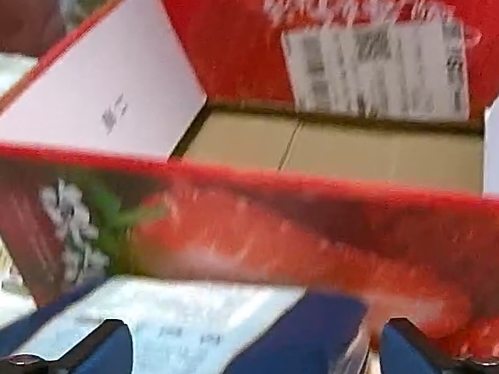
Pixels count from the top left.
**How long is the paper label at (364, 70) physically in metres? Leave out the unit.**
0.129

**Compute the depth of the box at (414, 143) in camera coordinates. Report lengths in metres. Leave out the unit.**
0.435

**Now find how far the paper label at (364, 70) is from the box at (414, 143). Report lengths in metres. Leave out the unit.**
0.065

